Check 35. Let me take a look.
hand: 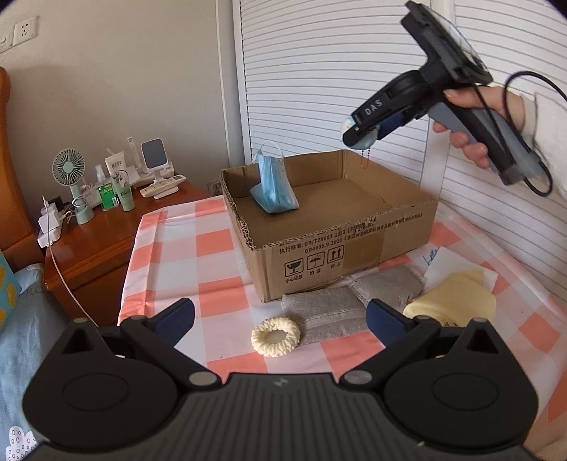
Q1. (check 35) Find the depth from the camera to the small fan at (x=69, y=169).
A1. It's about 517 mm away.

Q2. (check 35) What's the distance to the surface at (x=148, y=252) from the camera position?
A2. Depth: 369 mm.

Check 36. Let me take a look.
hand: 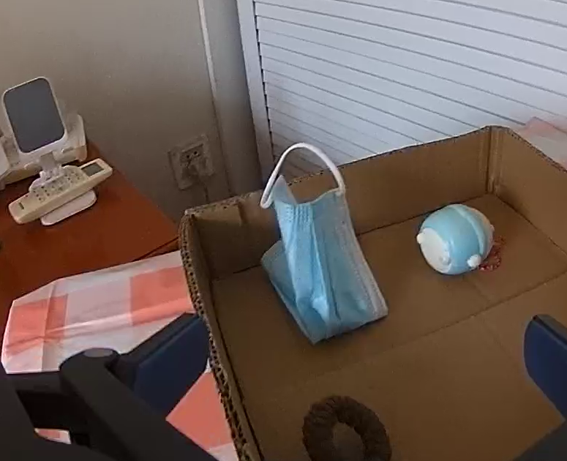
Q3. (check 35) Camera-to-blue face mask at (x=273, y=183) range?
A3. The blue face mask at (x=273, y=183) sits about 384 mm away.

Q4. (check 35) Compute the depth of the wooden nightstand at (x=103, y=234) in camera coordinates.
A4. It's about 529 mm away.

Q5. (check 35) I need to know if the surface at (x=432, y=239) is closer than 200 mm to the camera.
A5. No

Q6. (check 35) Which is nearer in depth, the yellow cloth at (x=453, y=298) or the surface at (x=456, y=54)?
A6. The surface at (x=456, y=54) is the nearer one.

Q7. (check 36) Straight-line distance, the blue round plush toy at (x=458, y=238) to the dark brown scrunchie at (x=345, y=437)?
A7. Approximately 145 mm.

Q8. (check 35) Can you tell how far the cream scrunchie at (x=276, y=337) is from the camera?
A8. Maybe 240 mm.

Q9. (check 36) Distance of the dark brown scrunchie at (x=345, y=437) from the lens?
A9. The camera is 268 mm from the dark brown scrunchie at (x=345, y=437).

